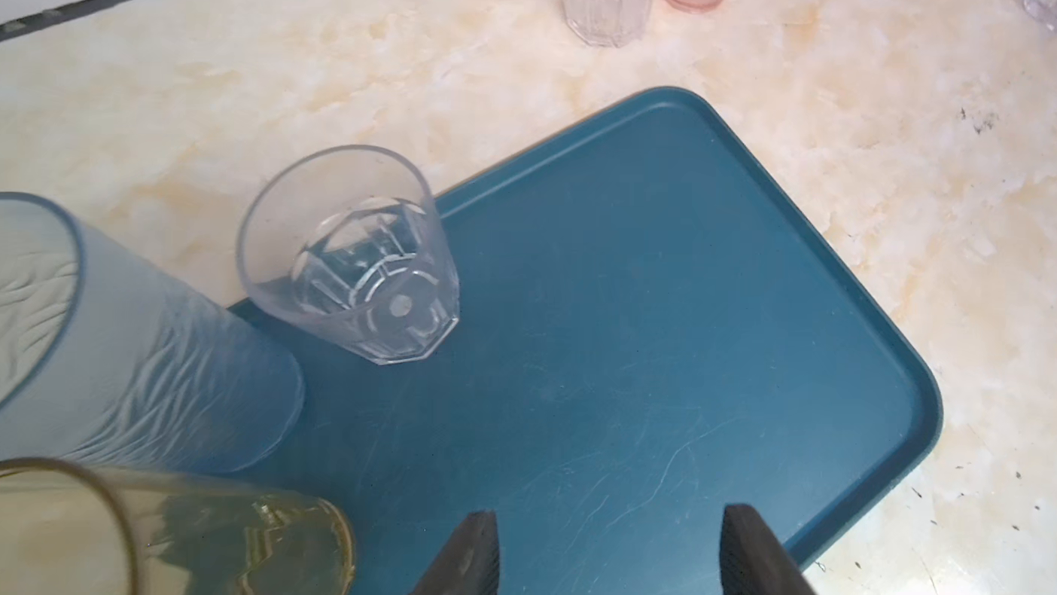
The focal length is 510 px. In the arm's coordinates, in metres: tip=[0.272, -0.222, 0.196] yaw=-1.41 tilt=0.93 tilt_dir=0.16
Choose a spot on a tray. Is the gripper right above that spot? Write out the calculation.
Tray: pixel (673, 364)
Going straight down, the gripper lands at: (595, 529)
Offset right in the image: about 0.044 m
Offset up in the image: about 0.079 m
Image right, in the arm's axes = (cos(yaw), sin(yaw)) = (cos(-1.41), sin(-1.41)) = (0.160, -0.987)
Image up, in the arm's axes = (-sin(yaw), cos(yaw)) = (0.987, 0.160)
Move = offset right * image right + offset up * image up = 0.044 * (0.160, -0.987) + 0.079 * (0.987, 0.160) = (0.085, -0.031) m
Target = tip + move = (0.272, -0.222) + (0.085, -0.031) = (0.357, -0.253) m
Distance to move = sqrt(0.085^2 + (-0.031)^2) = 0.090 m
Lined up (within 0.02 m)? 0.090 >= 0.02, so no
